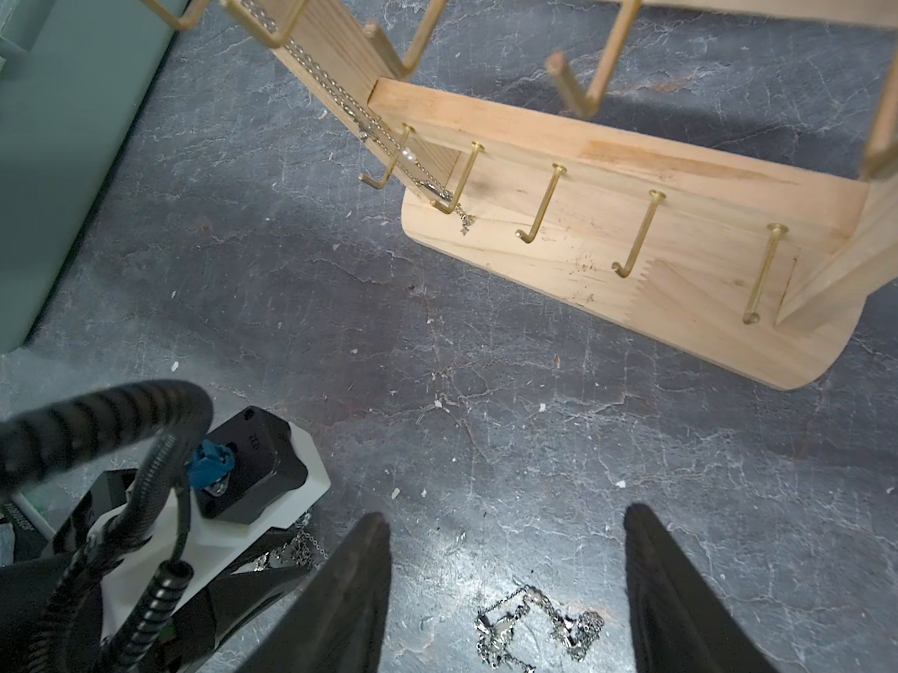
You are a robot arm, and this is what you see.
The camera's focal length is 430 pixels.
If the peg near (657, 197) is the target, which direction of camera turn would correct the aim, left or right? right
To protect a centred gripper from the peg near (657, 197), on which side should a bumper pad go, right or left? right
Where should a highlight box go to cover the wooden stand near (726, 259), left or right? right
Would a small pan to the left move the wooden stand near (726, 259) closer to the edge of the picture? yes
